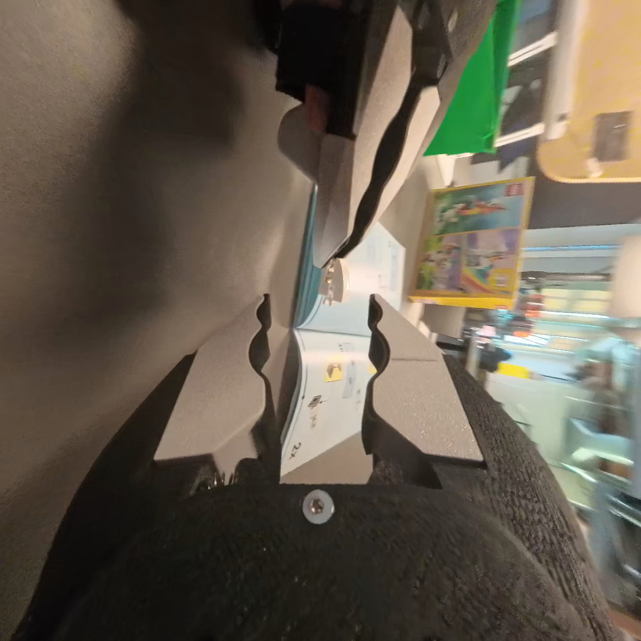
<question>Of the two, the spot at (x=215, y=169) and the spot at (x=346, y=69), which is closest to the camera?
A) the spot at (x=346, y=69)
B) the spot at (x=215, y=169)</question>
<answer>A)</answer>
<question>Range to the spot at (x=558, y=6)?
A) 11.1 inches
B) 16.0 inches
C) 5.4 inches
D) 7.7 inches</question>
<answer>B)</answer>
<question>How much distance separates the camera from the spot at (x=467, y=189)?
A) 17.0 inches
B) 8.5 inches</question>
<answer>A)</answer>
